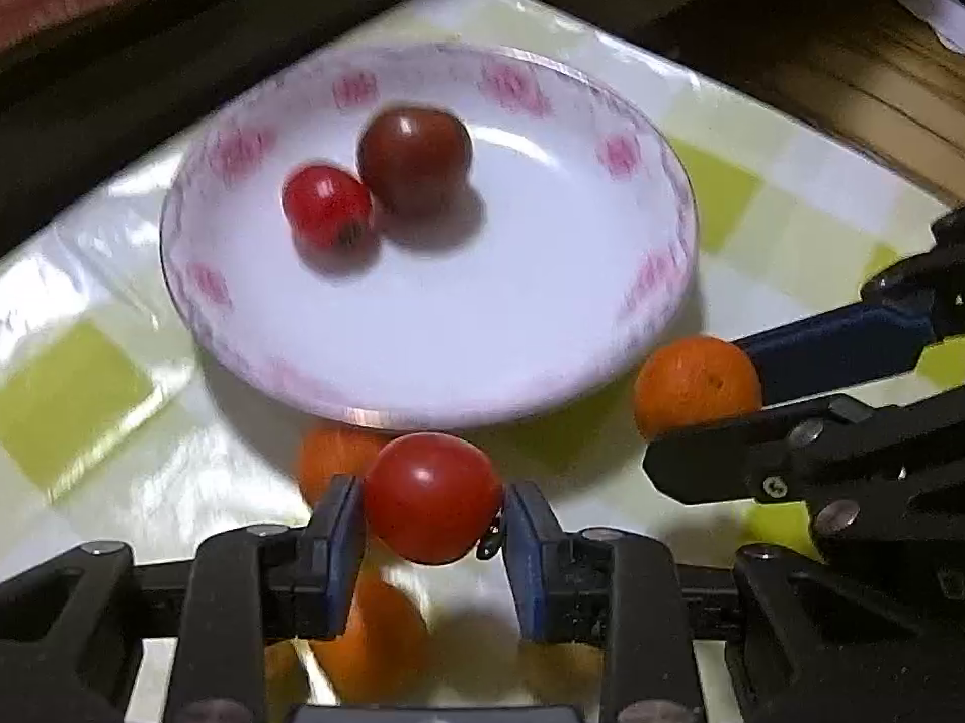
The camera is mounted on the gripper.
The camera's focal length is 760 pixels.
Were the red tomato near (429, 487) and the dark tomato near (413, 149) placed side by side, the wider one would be the dark tomato.
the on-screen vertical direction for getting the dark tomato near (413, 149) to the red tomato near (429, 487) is down
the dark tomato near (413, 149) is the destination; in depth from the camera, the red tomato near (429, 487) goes farther
